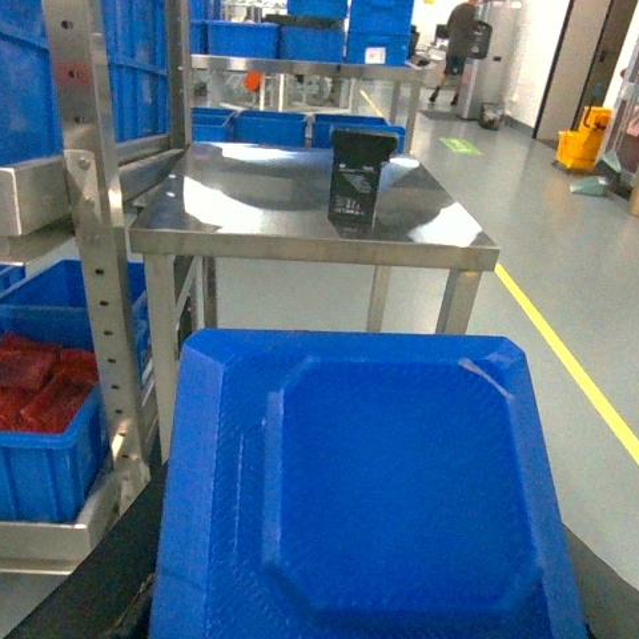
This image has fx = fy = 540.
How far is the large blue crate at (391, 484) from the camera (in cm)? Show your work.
Actual span ~ 4.7 cm
Edges: (167, 484), (553, 484)
Span in the image = 553 - 167 = 386 px
Distance from the camera = focal length * actual span / span in the image = 540 * 4.7 / 386 = 6.6 cm
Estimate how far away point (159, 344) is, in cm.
88.9
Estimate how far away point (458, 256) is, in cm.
80.8
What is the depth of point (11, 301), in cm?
131.4
